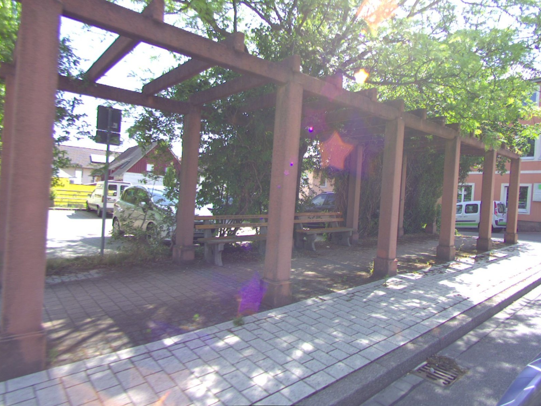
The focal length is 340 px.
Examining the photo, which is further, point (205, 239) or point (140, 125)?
point (205, 239)

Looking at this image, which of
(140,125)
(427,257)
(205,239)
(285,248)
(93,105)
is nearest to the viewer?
(93,105)

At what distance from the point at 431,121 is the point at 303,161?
3.11 metres

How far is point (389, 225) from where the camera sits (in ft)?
35.0

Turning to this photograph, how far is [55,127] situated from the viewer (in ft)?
17.7

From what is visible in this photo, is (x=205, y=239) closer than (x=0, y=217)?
Yes

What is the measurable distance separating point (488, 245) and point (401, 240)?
217cm

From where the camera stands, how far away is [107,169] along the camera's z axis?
5.93 m

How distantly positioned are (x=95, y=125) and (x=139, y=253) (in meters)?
2.19

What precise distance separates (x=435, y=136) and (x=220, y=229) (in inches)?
197

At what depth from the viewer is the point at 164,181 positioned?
6.41 metres

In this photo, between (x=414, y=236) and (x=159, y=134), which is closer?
(x=159, y=134)

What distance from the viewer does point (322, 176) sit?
9.24 meters

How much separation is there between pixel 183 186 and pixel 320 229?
342cm

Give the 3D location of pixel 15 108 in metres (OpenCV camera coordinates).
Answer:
(-3.38, -1.21, 4.42)

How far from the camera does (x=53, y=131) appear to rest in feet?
15.3

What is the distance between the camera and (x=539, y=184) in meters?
18.7

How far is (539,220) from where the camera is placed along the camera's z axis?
18.8m

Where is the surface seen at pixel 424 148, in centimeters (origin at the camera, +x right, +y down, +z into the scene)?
(475, -163, 1038)

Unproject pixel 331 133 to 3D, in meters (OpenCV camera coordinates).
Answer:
(1.57, -1.71, 8.59)

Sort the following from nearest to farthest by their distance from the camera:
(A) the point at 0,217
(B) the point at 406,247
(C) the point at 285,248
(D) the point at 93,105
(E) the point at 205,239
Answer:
(D) the point at 93,105
(C) the point at 285,248
(B) the point at 406,247
(E) the point at 205,239
(A) the point at 0,217

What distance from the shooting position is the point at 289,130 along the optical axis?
301 inches

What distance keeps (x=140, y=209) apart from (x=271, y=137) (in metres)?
2.99
